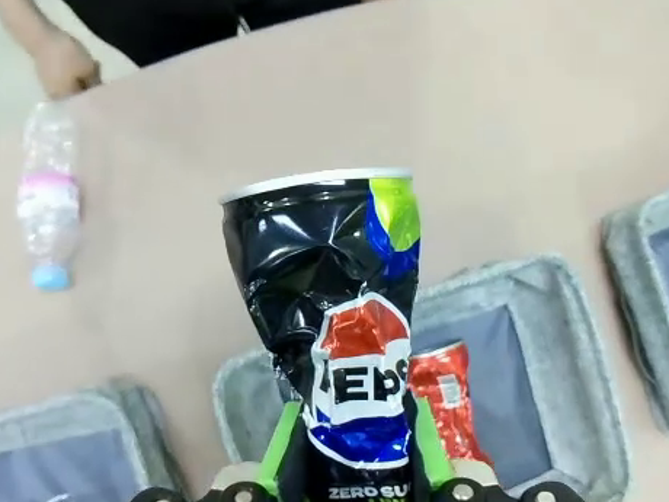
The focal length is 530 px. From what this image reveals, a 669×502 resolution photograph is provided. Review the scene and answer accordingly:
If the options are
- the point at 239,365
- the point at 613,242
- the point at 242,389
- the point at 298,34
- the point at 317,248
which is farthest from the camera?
the point at 298,34

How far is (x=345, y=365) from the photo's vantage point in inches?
4.86

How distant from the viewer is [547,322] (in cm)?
41.8

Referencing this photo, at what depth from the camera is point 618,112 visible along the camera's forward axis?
1.582ft

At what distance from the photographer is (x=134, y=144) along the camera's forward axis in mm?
458

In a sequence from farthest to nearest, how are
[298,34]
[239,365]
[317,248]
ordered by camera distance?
[298,34]
[239,365]
[317,248]

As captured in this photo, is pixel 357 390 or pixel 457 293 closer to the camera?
pixel 357 390

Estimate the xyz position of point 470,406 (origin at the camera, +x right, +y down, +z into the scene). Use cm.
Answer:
(10.7, 12.0, 39.2)

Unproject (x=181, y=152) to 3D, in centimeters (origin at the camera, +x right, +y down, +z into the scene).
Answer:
(-13.7, -9.1, 45.8)

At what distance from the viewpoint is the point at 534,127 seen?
474 mm

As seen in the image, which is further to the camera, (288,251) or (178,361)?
(178,361)

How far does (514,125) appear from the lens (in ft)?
1.552

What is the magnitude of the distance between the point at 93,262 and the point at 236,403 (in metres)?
0.186

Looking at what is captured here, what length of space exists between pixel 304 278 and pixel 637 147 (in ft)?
1.608

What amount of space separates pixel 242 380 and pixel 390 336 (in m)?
0.289

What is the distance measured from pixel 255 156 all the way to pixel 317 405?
14.24 inches

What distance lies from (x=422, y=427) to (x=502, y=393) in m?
0.327

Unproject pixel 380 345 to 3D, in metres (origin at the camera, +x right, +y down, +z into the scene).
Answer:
(0.011, 0.022, 0.124)

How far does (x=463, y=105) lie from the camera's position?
47.5 cm

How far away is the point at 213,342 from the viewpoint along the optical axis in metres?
0.429

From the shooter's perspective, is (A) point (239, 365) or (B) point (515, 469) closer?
(A) point (239, 365)

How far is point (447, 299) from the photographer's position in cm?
42.7

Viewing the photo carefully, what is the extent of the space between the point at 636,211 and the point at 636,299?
76mm
